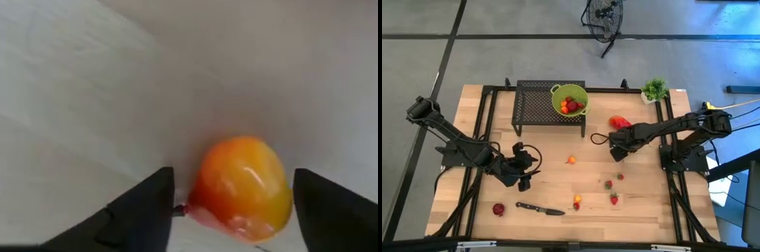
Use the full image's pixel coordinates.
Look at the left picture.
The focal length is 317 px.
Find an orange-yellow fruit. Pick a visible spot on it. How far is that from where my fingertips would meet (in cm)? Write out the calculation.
Where the fingertips would meet: at (237, 183), depth ≈ 10.9 cm
Orange-yellow fruit: at (242, 186), depth ≈ 9.0 cm
Ahead = object depth - fingertip depth = 9.0 - 10.9 = -1.9 cm
Right of the fingertips ≈ -0.1 cm
Down from the fingertips ≈ -0.2 cm
Total distance = √(ahead² + right² + down²) = √((-1.9)² + (-0.1)² + (-0.2)²) = 1.9 cm
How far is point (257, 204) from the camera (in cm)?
8.9
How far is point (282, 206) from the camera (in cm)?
9.2
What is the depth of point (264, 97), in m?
0.108
